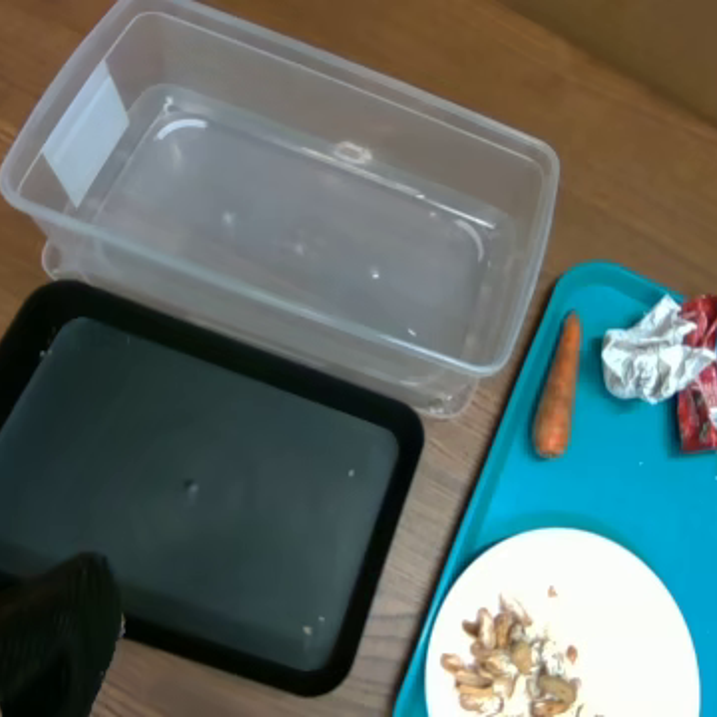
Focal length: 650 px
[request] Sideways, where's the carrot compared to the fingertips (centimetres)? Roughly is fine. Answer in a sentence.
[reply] The TCP must translate sideways to align with the carrot, by 9 cm right.
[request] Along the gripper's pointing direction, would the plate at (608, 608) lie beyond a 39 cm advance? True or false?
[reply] false
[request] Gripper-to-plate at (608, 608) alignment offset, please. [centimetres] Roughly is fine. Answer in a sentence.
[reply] Lining the jaws up with the plate at (608, 608) requires a translation of 12 cm right and 28 cm down.
